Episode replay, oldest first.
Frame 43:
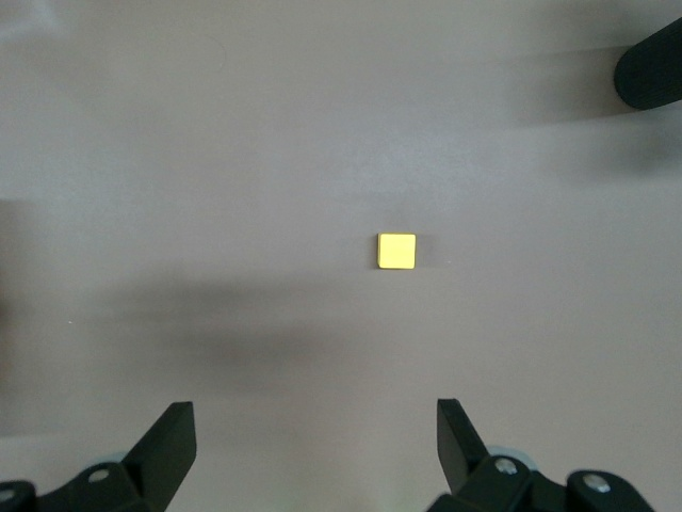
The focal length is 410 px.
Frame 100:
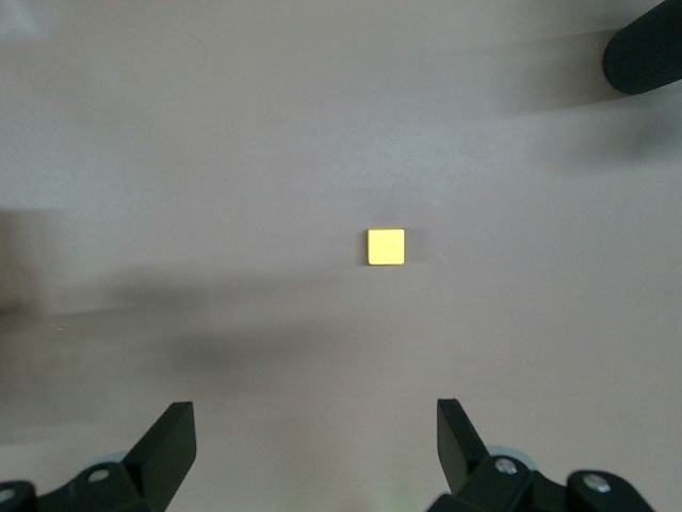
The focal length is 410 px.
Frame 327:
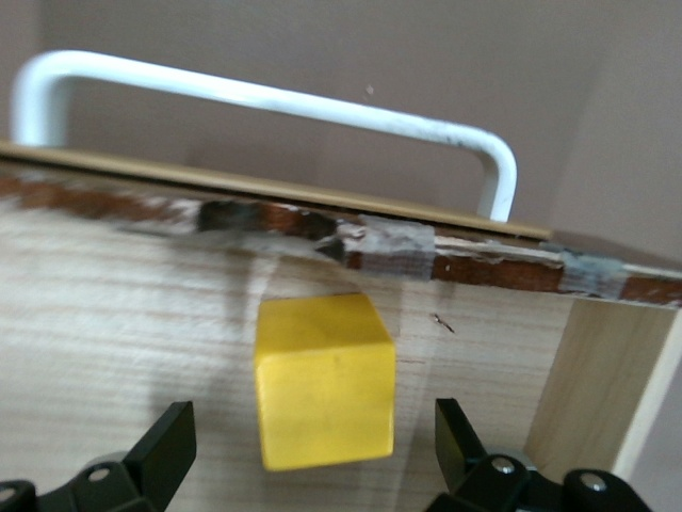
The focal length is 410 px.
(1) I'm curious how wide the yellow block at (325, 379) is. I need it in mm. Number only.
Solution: 46
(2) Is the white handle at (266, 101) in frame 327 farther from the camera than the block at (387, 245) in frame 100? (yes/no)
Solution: no
